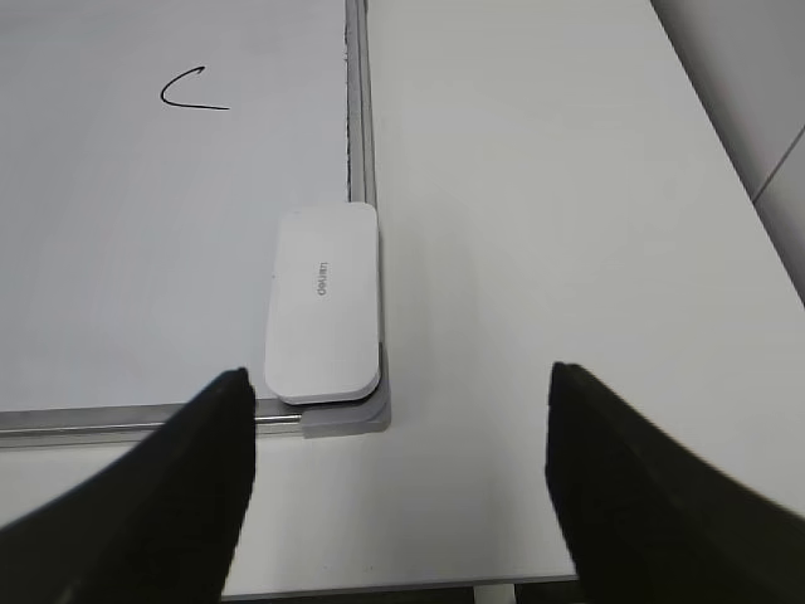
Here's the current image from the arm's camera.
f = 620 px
**Question:** If we only count the gripper's forward direction, how far is the eraser at [323, 303] from the fingertips? Measure in centimetres.
**Answer:** Measured along the approach axis, the fingertips are short of the eraser at [323, 303] by 19.6 cm.

**Question:** Estimate how far the eraser at [323, 303] sits to the left or right of the gripper tips. Measure in centimetres.
**Answer:** Laterally, the eraser at [323, 303] lies away from the gripper tips by 3.7 cm to the left.

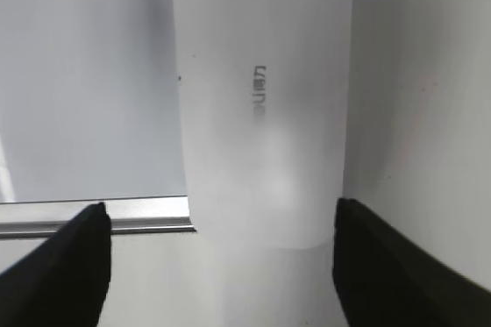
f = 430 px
**Question:** If we only count the gripper's forward direction, how far is the eraser at [262, 103] from the fingertips? Measure in centimetres.
**Answer:** Measured along the approach axis, the fingertips are short of the eraser at [262, 103] by 4.7 cm.

**Question:** Estimate how far the eraser at [262, 103] sits to the left or right of the gripper tips. Measure in centimetres.
**Answer:** Laterally, the eraser at [262, 103] lies away from the gripper tips by 1.6 cm to the right.

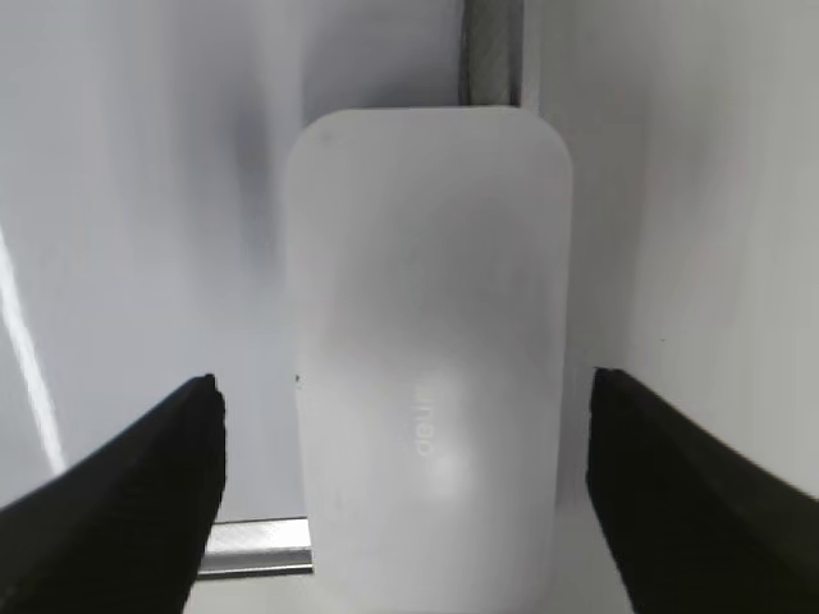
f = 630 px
**Question:** If we only count the gripper's forward direction, how far is the eraser from the fingertips? Measure in centimetres.
**Answer:** Measured along the approach axis, the fingertips are short of the eraser by 2.4 cm.

**Question:** Estimate how far the eraser sits to the left or right of the gripper tips. Measure in centimetres.
**Answer:** Laterally, the eraser lies away from the gripper tips by 0.6 cm to the right.

